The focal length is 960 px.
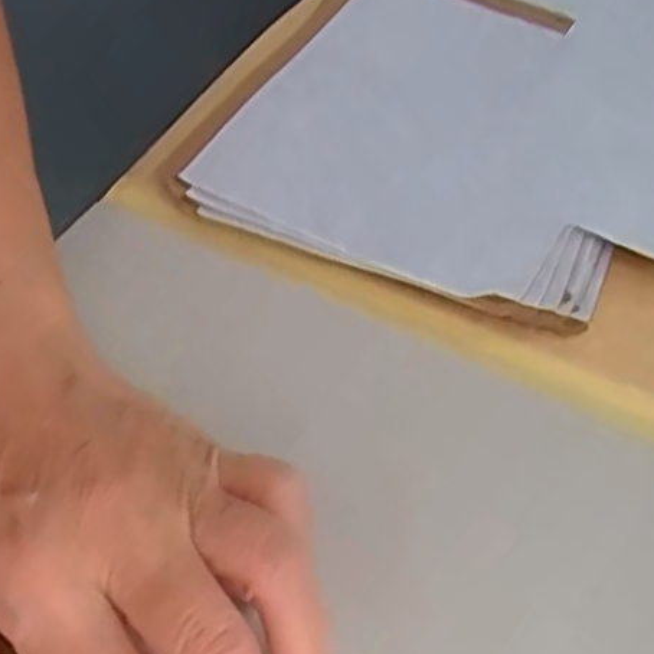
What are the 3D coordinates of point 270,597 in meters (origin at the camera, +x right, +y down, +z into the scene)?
(-0.013, 0.063, 0.220)

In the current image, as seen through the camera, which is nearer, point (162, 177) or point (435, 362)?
point (435, 362)

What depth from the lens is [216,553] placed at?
22.8 centimetres

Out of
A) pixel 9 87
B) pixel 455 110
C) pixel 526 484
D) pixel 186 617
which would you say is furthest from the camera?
pixel 455 110

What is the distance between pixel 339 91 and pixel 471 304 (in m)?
0.114

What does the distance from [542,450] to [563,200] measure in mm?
101

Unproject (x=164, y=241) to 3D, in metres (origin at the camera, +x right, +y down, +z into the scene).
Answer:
(-0.058, -0.031, 0.352)

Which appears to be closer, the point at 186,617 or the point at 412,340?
the point at 186,617

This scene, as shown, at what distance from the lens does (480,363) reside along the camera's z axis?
320 mm

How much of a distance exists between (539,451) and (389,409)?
0.168 feet

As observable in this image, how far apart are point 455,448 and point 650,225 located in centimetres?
11.0

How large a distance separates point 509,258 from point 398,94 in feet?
0.310

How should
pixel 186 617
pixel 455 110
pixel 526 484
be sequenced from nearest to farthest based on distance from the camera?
pixel 186 617
pixel 526 484
pixel 455 110

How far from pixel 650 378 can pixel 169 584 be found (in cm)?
18.2

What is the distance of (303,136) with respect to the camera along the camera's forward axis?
0.370m

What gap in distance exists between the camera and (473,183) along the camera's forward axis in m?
0.358

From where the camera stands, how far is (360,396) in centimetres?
32.1

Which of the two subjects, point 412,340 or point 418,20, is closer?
point 412,340

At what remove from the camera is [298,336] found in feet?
1.091

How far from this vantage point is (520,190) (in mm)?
353

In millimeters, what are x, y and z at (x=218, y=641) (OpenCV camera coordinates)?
(-24, 70, 208)

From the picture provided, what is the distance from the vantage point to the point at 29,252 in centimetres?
28.9

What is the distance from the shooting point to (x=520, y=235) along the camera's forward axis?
34.1cm
